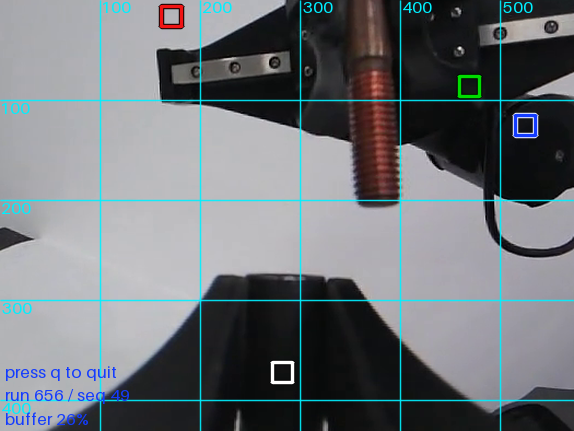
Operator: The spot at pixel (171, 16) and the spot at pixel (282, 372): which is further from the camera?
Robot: The spot at pixel (171, 16) is farther.
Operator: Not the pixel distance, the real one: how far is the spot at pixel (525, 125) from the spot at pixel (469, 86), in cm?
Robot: Straight line: 10.5 cm.
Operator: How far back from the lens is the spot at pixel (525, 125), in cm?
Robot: Depth: 24.7 cm.
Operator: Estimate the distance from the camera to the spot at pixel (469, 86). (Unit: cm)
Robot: Roughly 15.8 cm from the viewpoint.
